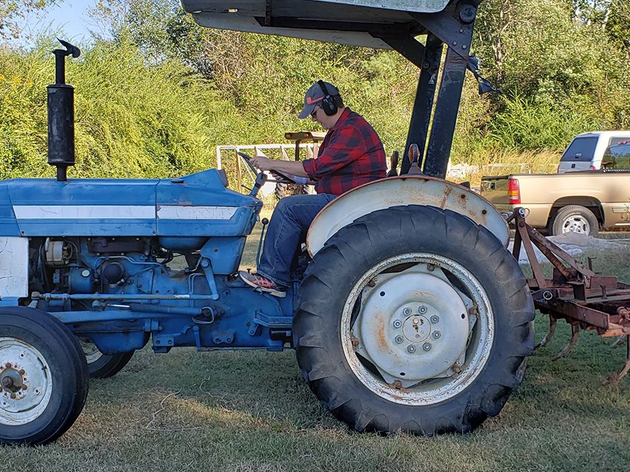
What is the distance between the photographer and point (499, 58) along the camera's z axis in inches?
1109

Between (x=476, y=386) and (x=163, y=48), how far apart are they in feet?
82.1

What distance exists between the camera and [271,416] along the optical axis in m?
3.81

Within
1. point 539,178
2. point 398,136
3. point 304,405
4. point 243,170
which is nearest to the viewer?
point 304,405

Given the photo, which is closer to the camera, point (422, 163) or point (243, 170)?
point (422, 163)

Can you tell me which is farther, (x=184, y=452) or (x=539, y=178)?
(x=539, y=178)

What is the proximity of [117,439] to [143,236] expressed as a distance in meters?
1.05

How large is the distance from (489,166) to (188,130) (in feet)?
27.2

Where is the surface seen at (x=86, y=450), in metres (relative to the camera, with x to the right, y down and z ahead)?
(-1.07, 1.01, 3.36)

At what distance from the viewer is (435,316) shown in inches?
140

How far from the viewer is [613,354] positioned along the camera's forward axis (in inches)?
194

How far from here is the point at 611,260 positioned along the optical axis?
8624mm

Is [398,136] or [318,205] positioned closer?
[318,205]

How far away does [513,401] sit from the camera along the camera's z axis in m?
4.01

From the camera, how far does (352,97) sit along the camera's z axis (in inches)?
980

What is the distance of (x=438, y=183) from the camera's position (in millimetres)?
3621

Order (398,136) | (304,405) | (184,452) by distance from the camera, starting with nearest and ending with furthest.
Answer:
(184,452), (304,405), (398,136)

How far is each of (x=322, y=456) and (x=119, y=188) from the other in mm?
1712

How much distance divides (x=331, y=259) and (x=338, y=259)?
36 mm

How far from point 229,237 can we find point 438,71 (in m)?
1.48

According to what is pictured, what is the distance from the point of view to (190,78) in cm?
2230

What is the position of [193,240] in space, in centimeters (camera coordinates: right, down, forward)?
(-65, 2, 388)

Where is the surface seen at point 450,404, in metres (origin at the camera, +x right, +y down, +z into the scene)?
(0.63, 0.79, 3.48)
